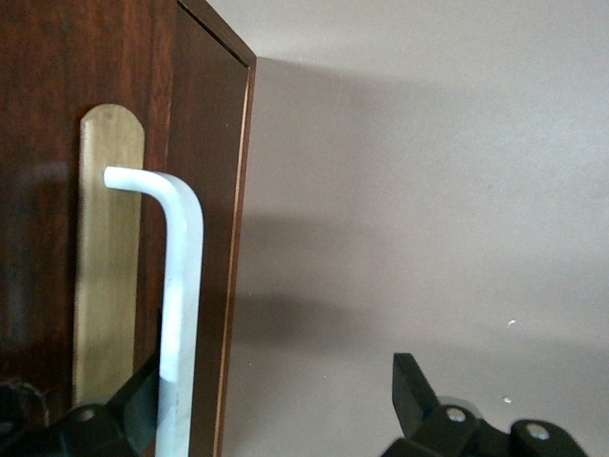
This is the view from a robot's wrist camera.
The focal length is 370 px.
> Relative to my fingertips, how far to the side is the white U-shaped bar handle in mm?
33 left
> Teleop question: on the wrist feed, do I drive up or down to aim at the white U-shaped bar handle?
up
